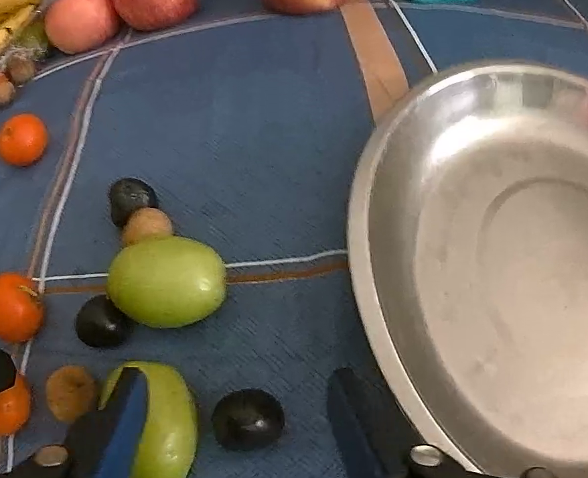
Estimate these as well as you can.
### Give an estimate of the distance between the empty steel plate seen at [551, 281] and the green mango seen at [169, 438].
175 millimetres

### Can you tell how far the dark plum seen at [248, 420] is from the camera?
131 millimetres

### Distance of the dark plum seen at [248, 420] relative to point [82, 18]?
347 millimetres

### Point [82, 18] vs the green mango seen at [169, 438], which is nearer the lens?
the green mango seen at [169, 438]

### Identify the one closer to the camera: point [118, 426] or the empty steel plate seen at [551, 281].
point [118, 426]

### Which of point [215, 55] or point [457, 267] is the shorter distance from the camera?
point [457, 267]

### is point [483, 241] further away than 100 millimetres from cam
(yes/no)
yes

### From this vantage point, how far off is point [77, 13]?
286 millimetres

